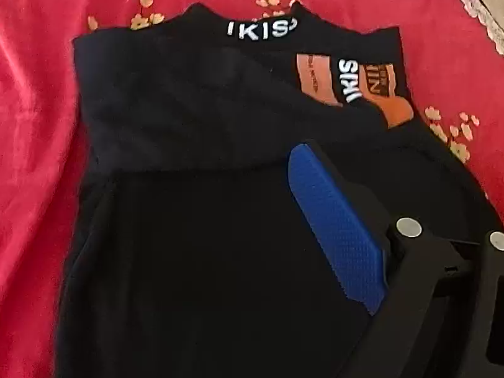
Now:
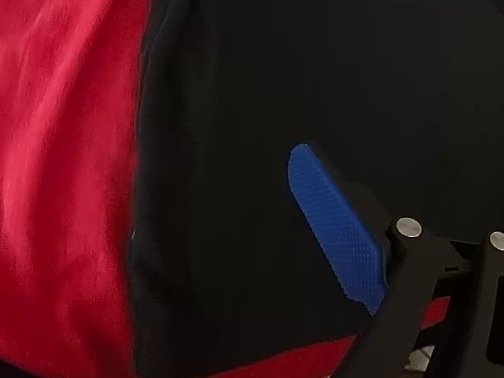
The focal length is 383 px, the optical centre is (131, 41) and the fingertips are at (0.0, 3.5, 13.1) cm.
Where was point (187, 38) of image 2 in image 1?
[101, 267]
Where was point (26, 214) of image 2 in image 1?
out of view
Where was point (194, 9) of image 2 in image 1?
[112, 238]
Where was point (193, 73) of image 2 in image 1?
[105, 300]
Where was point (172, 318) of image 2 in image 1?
out of view
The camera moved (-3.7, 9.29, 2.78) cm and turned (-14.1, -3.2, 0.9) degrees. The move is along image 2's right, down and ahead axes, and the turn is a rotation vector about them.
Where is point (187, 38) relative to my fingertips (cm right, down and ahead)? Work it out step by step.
Match in image 1: (101, 267)
Lens distortion: too large to triangulate
Depth by eye ~ 22.4 cm
Right of the camera = (x - centre x) * depth / focal length = (187 - 131) * 22.4 / 383 = 3.3 cm
Down from the camera = (y - centre y) * depth / focal length = (38 - 41) * 22.4 / 383 = -0.2 cm
From the fingertips = (right, down, depth) - fingertips = (3.3, -0.2, 22.4) - (0.0, 3.5, 13.1) = (3.3, -3.7, 9.3) cm
Between the fingers? no
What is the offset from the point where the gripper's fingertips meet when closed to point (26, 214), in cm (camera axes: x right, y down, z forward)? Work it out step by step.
Match in image 1: out of view, so can't triangulate
Depth by eye ~ 17.6 cm
Right of the camera ~ -5.4 cm
Down from the camera ~ 8.9 cm
From the fingertips = (right, down, depth) - fingertips = (-5.4, 8.9, 17.6) - (0.0, 3.5, 13.1) = (-5.4, 5.4, 4.5) cm
Between the fingers? no
